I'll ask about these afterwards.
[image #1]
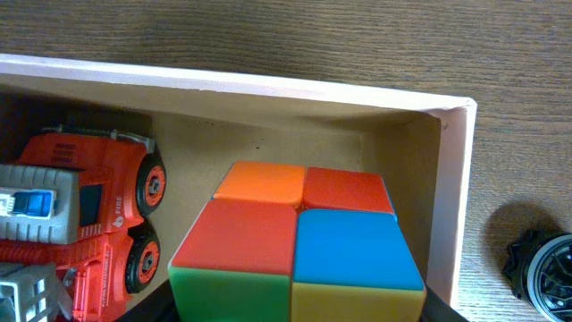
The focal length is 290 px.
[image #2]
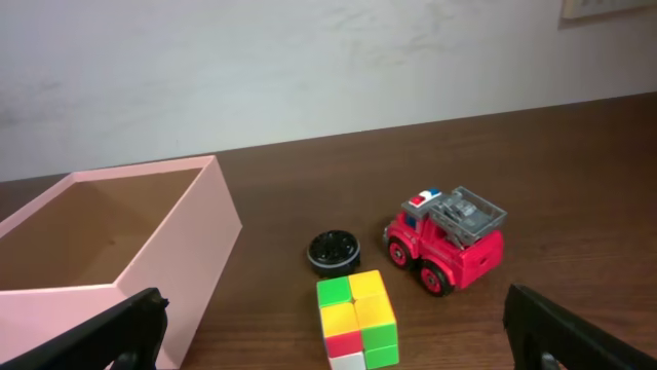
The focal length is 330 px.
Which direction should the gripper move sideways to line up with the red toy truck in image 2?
Right.
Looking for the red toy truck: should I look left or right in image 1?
Left.
